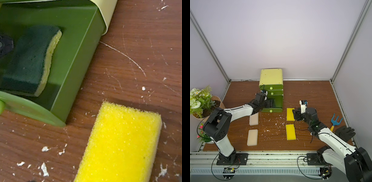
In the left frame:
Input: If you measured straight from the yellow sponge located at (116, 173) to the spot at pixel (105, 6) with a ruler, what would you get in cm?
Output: I get 20.5 centimetres.
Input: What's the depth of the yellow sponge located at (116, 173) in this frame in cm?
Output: Approximately 21.5 centimetres.
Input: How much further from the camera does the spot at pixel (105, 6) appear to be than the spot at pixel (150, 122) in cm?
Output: Around 6.6 centimetres, I think.
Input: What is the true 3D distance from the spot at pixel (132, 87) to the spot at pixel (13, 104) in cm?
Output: Best guess: 15.5 centimetres.
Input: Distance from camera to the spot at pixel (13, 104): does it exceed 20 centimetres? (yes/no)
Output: Yes
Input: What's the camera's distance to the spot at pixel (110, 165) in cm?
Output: The spot at pixel (110, 165) sits about 22.1 centimetres away.
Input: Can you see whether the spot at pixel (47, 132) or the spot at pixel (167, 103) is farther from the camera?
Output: Farther: the spot at pixel (47, 132)
